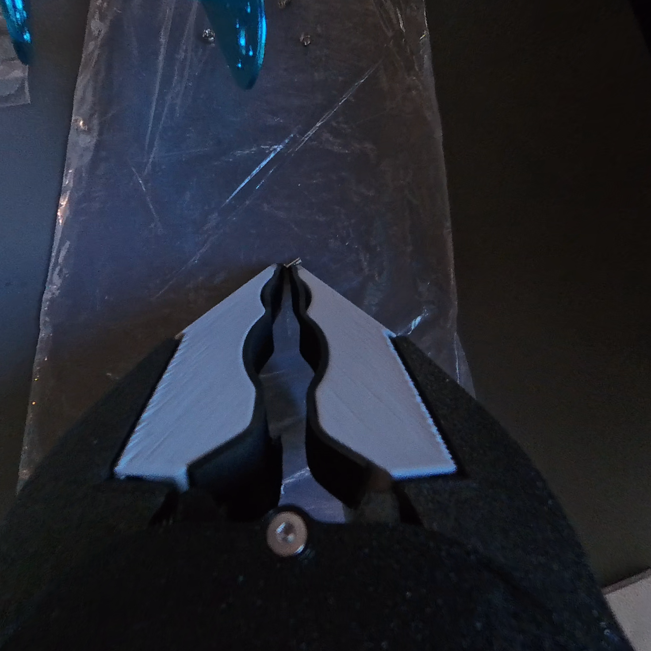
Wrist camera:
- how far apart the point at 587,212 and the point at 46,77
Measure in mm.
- 266 mm
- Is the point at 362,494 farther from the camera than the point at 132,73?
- No
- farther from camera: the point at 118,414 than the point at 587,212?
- No
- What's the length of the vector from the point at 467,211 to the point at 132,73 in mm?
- 174 mm
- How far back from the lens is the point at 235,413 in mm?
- 74 mm
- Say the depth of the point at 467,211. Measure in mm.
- 169 mm
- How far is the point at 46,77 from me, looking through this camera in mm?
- 152 mm
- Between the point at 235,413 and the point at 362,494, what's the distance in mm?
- 30 mm
